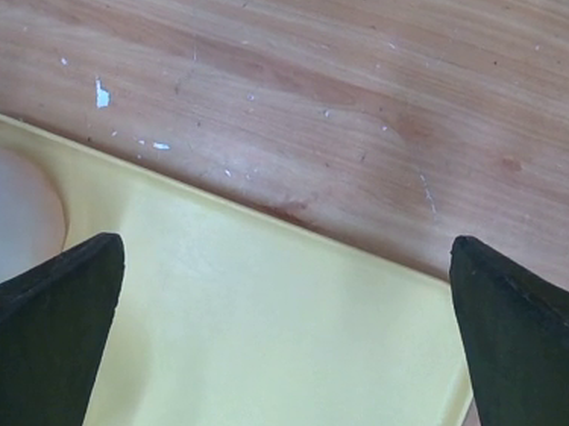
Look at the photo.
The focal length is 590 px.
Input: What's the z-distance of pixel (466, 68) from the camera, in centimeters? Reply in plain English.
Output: 27.7 centimeters.
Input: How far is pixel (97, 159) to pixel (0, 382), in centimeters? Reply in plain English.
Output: Roughly 23.1 centimeters in a straight line.
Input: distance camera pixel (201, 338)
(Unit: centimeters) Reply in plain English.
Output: Roughly 31.5 centimeters.
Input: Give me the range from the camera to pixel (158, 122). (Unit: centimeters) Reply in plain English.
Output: It's roughly 30.8 centimeters from the lens.
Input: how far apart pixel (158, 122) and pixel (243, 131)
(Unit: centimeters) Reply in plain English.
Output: Roughly 4.6 centimeters in a straight line.
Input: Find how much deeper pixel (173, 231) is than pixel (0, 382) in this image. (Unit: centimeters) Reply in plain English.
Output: Depth difference is 21.5 centimeters.
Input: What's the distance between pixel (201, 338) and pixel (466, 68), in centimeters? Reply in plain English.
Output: That's roughly 19.2 centimeters.
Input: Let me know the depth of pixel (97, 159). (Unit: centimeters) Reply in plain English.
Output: Roughly 31.3 centimeters from the viewpoint.
